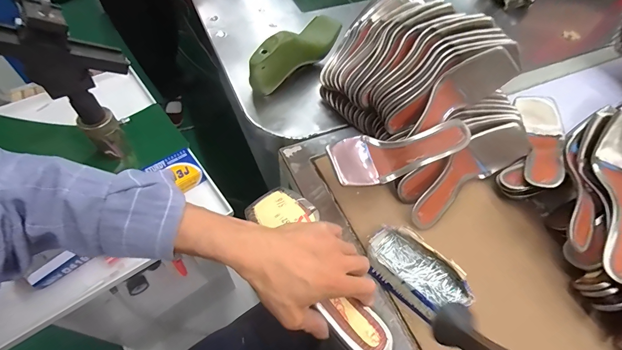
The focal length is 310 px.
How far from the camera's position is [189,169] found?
580mm

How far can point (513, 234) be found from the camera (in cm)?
45.4

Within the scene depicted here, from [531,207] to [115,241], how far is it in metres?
0.558

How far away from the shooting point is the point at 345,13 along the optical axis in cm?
83.0

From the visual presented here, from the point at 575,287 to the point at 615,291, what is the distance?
0.127ft

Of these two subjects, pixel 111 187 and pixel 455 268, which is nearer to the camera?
pixel 111 187

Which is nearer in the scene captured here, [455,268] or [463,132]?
[455,268]

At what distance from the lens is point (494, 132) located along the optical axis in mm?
481

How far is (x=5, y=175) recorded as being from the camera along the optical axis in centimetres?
24.5

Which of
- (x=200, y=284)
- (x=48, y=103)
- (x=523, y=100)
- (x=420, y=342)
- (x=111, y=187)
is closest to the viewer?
(x=111, y=187)

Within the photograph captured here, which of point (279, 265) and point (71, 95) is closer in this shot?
point (279, 265)

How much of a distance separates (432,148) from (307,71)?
13.47 inches

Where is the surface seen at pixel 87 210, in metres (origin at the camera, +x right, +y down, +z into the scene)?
(-0.182, 0.029, 0.253)

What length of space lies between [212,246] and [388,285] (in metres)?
0.238

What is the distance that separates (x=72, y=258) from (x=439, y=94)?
61.6 cm

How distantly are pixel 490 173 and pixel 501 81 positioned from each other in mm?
145

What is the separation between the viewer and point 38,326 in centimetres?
43.0

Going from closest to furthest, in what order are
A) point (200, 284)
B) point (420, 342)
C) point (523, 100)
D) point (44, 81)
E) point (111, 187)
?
point (111, 187), point (420, 342), point (44, 81), point (523, 100), point (200, 284)

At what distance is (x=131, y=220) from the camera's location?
0.260m

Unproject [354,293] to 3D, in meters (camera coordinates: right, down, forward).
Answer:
(0.042, 0.114, 0.299)

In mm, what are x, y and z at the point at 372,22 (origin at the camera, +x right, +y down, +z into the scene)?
(113, -284, 576)

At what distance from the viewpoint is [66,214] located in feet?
0.824

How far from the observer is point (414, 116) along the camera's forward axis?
0.490m
